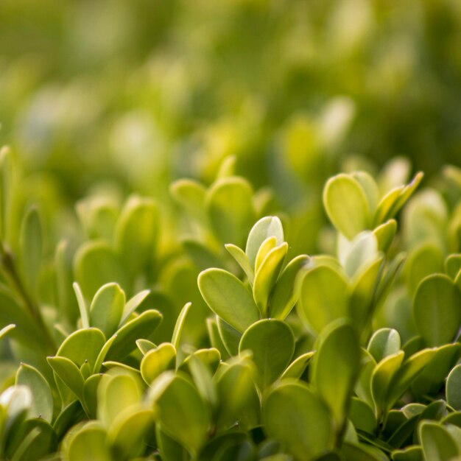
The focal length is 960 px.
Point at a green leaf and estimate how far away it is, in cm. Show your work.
Pixel: (336, 367)
Opposite edges: (338, 425), (339, 321)
Size in the image = √((339 - 338)² + (425 - 321)²) = 104 px
Real size ≈ 2.0 cm
Depth = focal length · real size / size in the image = 960 · 2.0 / 104 = 18.5 cm
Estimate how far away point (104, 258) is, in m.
0.247
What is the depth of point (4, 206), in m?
0.241
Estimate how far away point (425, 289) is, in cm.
21.7
